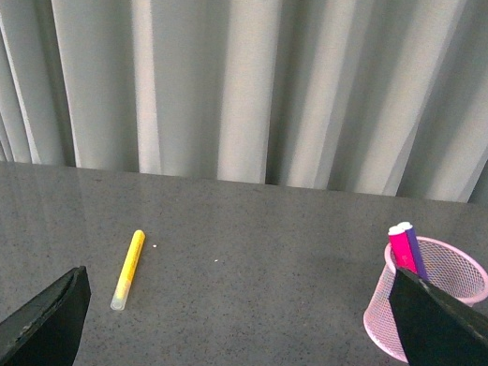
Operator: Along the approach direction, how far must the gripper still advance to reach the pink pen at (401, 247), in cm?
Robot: ~19.1 cm
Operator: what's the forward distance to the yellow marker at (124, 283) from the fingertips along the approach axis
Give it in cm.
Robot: ~25.2 cm
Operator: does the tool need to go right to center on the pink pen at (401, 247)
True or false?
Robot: true
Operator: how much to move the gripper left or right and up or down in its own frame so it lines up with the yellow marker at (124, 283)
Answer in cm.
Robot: 9.9 cm left, then 22.6 cm down
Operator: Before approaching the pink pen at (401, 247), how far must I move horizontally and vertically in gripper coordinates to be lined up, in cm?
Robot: 16.9 cm right, then 13.0 cm down
